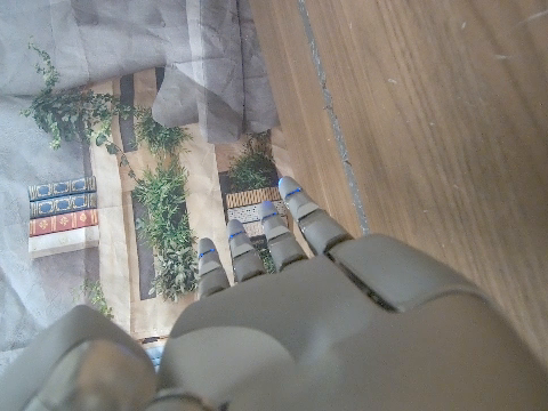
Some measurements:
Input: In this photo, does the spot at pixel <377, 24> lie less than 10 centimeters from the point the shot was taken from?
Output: no
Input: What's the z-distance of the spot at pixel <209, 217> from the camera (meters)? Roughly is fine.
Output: roughly 0.50 meters
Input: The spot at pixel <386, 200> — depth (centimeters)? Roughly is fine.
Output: roughly 22 centimeters
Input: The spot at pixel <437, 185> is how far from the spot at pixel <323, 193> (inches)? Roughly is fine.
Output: roughly 8 inches
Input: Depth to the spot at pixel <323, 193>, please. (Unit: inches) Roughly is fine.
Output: roughly 15 inches
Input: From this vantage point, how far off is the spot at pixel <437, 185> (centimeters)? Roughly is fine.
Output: roughly 17 centimeters
